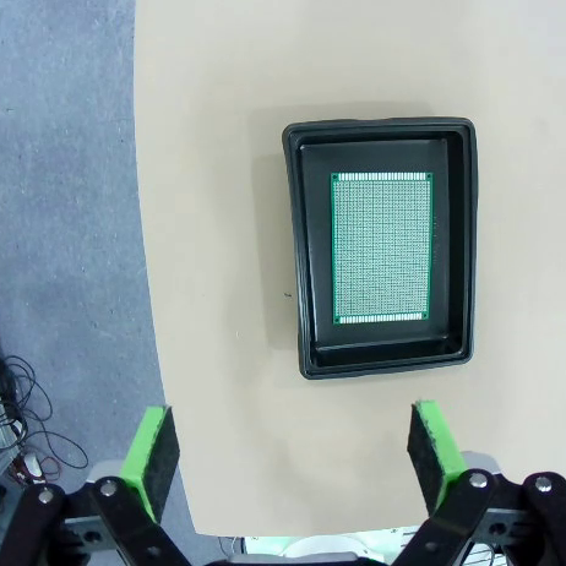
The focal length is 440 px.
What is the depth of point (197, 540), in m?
1.51
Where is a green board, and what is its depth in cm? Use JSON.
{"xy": [381, 210], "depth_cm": 33.0}
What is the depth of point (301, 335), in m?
0.32
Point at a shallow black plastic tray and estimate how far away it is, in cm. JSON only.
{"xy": [433, 143], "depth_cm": 31.5}
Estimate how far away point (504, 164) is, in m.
0.32
